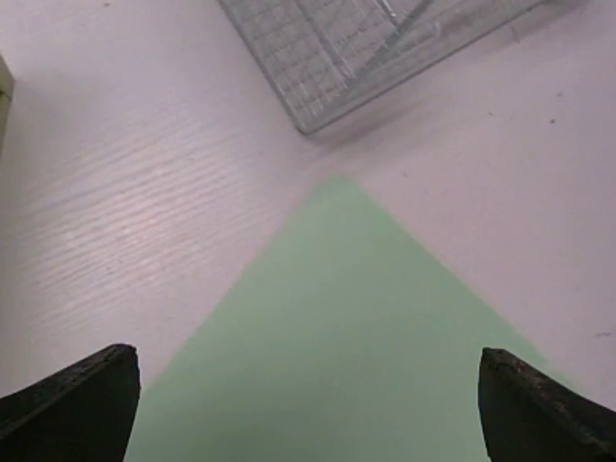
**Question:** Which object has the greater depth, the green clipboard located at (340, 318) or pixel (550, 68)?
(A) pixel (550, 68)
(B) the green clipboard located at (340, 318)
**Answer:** A

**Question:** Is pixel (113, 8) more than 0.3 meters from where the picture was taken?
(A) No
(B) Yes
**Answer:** B

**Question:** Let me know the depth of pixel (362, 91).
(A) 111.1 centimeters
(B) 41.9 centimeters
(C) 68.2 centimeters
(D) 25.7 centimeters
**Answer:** B

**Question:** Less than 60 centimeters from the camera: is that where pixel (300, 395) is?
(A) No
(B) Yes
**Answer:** B

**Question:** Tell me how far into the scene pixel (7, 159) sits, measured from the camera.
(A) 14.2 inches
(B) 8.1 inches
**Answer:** A

